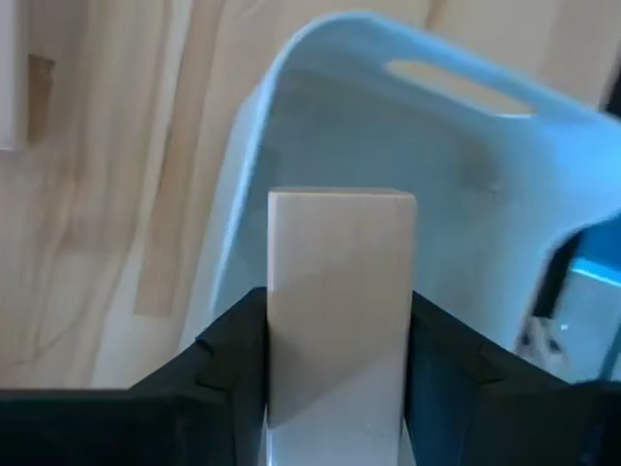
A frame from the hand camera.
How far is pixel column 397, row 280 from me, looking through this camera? approx. 84 millimetres
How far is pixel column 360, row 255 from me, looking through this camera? approx. 84 millimetres
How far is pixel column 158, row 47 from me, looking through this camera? approx. 166 millimetres
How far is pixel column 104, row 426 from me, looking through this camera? approx. 34 millimetres
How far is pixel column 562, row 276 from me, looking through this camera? approx. 261 millimetres
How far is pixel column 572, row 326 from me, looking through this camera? approx. 1347 millimetres
